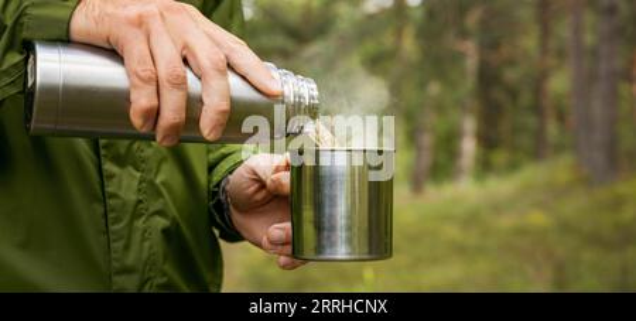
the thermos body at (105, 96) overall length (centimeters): 23.0
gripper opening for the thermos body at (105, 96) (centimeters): 6.4
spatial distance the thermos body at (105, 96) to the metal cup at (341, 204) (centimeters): 21.0
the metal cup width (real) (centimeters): 8.3
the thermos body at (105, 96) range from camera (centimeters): 112.1
